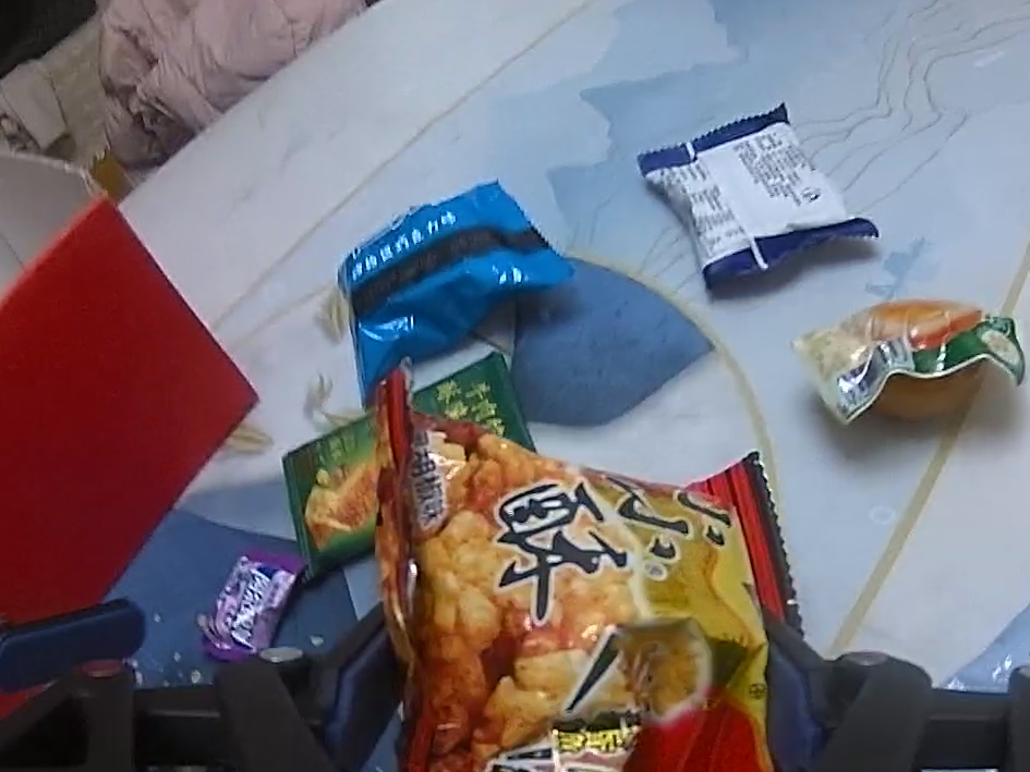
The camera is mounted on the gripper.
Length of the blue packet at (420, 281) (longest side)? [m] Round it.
0.07 meters
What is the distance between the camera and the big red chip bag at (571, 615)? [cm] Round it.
11 centimeters
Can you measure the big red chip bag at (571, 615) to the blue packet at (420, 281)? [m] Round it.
0.19 meters
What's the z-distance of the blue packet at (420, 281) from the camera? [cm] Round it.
27 centimeters
